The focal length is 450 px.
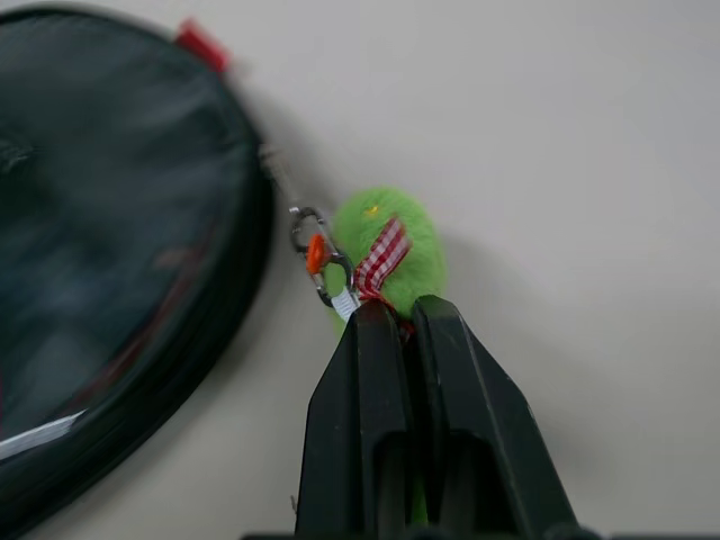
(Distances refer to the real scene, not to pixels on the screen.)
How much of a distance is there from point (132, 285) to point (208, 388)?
0.037 metres

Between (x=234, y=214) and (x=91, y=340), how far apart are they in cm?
5.1

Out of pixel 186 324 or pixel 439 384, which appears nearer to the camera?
pixel 439 384

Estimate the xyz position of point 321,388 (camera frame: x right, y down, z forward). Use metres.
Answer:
(-0.005, 0.018, 0.068)

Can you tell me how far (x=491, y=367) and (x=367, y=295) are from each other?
1.29 inches

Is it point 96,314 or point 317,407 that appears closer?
point 317,407

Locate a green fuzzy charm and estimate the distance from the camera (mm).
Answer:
[389, 242], 97 mm

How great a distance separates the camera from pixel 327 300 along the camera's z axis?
102 mm

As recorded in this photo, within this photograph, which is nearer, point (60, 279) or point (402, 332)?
point (402, 332)

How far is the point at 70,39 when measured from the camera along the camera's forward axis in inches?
6.49

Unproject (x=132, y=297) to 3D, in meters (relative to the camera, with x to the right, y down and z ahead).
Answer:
(-0.062, 0.008, 0.122)

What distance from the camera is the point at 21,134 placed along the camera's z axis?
0.484ft

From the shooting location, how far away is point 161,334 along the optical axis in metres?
0.116

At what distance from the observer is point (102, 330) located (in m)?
0.117

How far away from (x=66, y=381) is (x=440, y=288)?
0.100 m

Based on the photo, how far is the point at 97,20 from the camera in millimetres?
168

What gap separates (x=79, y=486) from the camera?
11.8 centimetres

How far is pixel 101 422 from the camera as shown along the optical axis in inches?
4.39
